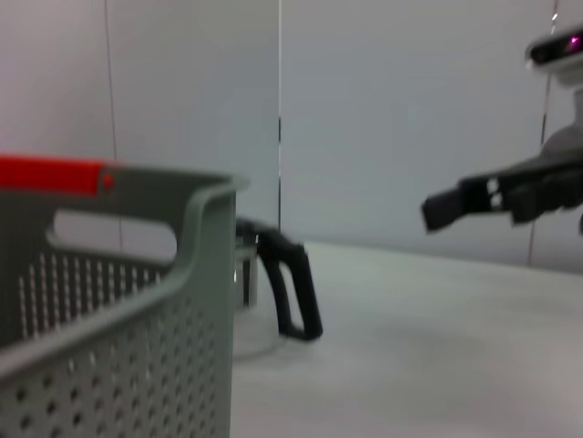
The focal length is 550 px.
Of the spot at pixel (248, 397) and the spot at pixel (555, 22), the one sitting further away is the spot at pixel (555, 22).
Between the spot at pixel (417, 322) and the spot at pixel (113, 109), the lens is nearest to the spot at pixel (417, 322).
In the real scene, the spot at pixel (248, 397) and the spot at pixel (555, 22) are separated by 64.6 cm, point to point.
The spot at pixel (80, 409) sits 20.2 cm from the camera.
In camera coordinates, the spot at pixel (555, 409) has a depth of 43.5 cm.
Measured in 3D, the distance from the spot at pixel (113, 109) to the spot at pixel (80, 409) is 72.2 cm.
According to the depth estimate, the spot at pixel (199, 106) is 81.5 cm from the camera.
